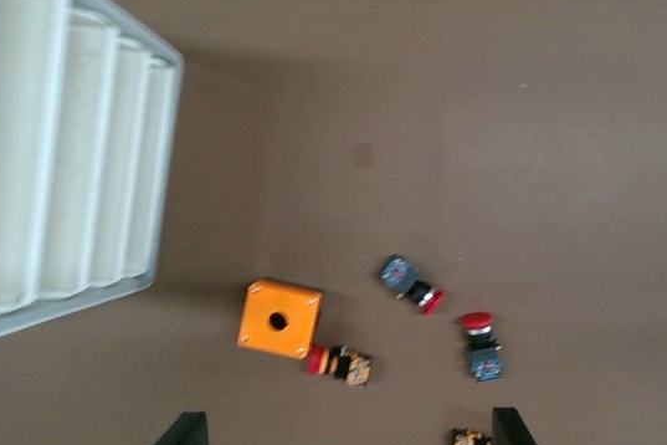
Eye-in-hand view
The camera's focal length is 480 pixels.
### For the red-capped buttons at (478,346), what's the left/right correction for the gripper? No need to be exact.
127 millimeters to the right

### How much approach distance remains between the fingertips and the red-capped buttons at (478,346)? No need to be exact.
414 millimeters

